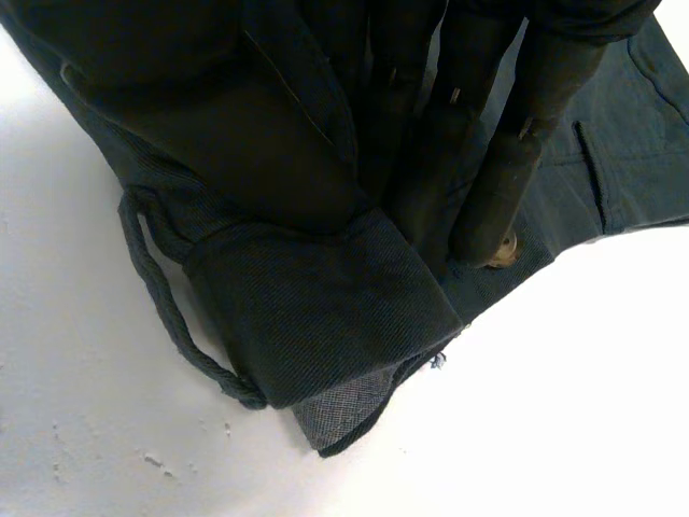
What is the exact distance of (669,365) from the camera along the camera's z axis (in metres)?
0.21

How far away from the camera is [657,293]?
22.1 centimetres

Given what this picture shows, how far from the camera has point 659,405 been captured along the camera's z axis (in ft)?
0.66

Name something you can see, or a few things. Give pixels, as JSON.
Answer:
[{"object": "drawstring", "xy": [163, 303]}]

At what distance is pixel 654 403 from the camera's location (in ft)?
0.65

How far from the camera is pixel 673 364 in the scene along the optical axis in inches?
8.31

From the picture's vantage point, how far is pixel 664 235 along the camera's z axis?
234mm

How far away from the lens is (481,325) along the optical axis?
0.17m
